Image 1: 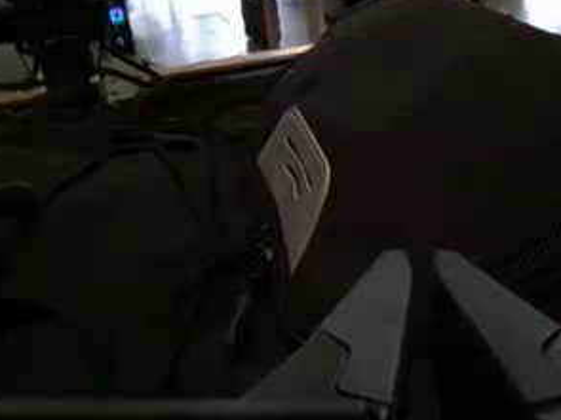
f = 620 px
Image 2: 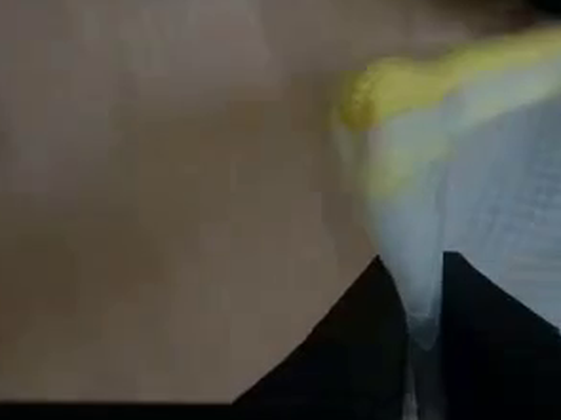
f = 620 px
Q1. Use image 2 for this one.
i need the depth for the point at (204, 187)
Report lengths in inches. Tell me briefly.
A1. Maybe 5.9 in.

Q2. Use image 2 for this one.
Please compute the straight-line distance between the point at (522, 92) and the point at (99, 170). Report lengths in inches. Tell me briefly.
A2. Somewhere around 4.8 in.

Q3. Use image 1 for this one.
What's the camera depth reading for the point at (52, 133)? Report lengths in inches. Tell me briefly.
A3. Looks like 23.3 in.

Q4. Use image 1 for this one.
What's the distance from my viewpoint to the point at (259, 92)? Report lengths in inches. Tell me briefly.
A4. It's 29.5 in away.

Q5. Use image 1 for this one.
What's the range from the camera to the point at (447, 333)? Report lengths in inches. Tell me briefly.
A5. 3.4 in or so.

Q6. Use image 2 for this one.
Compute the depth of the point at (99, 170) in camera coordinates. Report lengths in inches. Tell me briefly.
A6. Its depth is about 5.4 in.

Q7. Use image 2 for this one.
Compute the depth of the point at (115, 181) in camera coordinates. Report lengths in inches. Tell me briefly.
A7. 5.5 in from the camera.

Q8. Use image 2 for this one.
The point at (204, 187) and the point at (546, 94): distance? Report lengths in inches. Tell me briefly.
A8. About 4.4 in, straight-line.

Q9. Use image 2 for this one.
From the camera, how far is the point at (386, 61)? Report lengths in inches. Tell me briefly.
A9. I'd estimate 6.9 in.

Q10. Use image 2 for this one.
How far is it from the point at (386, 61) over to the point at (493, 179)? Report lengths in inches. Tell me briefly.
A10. approx 1.9 in

